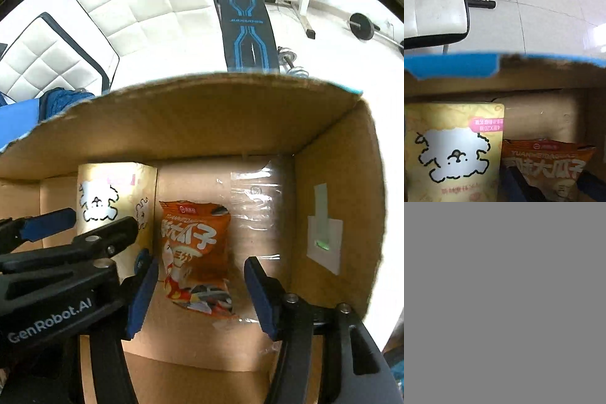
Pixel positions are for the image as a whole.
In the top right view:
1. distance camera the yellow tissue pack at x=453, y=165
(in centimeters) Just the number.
9.7
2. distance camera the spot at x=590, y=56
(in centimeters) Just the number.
118.7
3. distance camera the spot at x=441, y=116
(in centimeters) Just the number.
9.5
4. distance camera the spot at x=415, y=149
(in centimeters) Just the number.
9.0
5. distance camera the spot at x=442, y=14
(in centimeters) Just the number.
44.0
